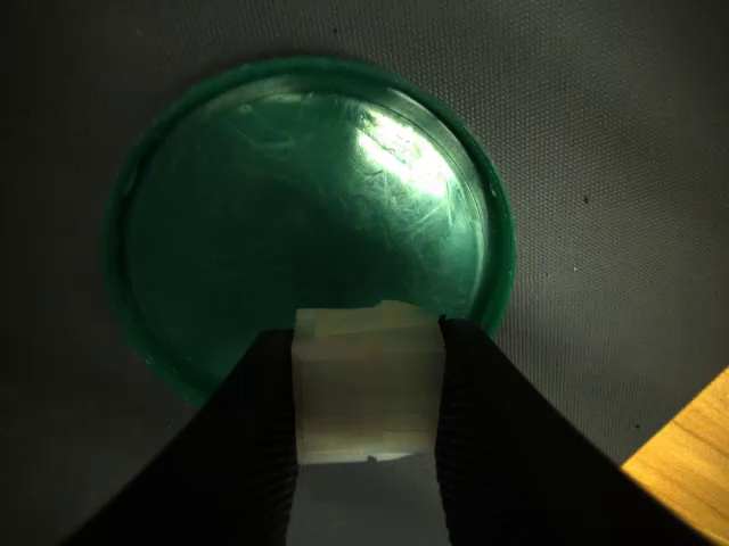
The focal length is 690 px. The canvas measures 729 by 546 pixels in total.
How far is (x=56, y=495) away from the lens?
19.9 cm

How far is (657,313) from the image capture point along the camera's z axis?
19.7cm

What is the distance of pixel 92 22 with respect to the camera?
0.510 ft

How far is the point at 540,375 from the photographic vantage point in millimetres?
201

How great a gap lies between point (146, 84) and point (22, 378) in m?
0.086

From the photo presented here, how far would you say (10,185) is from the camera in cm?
16.6

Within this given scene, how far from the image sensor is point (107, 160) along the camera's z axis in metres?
0.167

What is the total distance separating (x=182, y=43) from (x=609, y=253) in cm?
12.1

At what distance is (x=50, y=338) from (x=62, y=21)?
7.9 centimetres

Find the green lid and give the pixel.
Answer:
[228, 228]

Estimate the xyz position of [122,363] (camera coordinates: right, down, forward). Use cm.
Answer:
(-6.6, 2.4, 18.7)

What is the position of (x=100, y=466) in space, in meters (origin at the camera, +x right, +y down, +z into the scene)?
(-0.075, 0.055, 0.199)

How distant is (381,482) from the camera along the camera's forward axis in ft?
0.688

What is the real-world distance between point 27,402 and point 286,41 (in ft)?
0.387

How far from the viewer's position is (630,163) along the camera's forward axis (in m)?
0.179

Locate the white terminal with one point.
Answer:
[366, 386]
